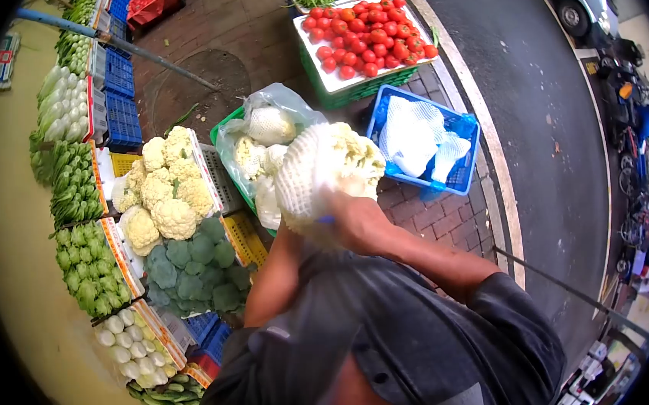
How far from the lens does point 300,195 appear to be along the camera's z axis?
15.71 inches

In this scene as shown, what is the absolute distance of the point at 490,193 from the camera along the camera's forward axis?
4.534ft

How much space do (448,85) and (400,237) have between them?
1.471m

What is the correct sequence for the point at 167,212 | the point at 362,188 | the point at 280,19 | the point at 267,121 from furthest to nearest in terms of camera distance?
1. the point at 280,19
2. the point at 267,121
3. the point at 167,212
4. the point at 362,188

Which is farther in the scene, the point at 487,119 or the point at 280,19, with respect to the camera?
the point at 487,119

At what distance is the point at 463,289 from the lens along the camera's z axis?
0.319 metres

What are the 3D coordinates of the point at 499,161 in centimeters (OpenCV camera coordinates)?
(140.0, -30.2, 147.3)

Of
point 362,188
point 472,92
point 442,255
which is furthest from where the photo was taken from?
point 472,92

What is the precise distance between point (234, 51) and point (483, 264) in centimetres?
167.8

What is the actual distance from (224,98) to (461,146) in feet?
4.615

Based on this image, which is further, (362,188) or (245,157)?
(245,157)

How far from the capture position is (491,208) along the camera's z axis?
1400 mm

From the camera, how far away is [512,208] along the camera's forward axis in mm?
1515

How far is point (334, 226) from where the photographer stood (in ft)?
1.206

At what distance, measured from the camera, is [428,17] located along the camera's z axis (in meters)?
1.319

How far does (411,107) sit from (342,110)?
0.447 meters

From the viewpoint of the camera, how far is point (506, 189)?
1.502 meters

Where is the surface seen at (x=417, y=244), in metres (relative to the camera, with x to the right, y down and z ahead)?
(0.144, 0.068, 0.345)

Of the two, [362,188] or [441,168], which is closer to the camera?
[362,188]

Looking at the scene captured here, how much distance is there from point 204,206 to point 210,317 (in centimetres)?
93.4

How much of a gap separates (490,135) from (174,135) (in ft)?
6.852

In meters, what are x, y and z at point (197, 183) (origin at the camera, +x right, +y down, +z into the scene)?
(-0.575, -0.079, 0.949)

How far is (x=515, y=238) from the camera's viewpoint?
1.538m
